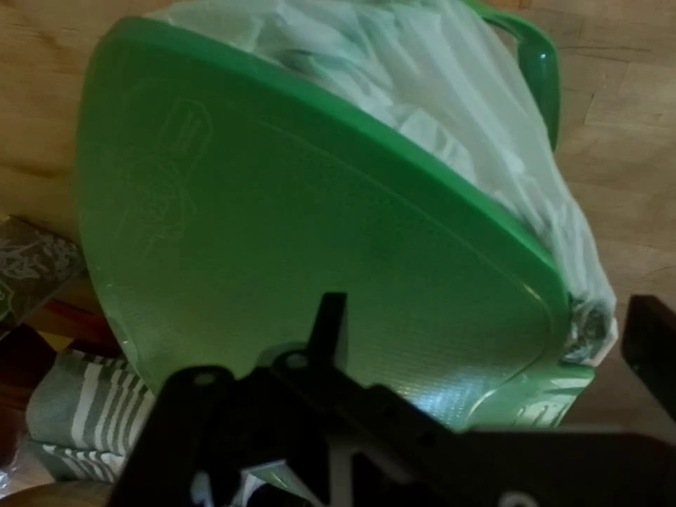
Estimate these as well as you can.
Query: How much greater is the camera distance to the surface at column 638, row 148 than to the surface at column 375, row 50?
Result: The surface at column 638, row 148 is 19.1 centimetres farther back.
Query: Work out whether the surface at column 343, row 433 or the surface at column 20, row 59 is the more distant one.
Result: It would be the surface at column 20, row 59.
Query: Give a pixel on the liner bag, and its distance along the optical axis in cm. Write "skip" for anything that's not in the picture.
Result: column 439, row 113, 15.6 centimetres
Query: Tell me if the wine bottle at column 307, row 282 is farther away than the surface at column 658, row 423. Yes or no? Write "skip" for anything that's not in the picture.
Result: skip
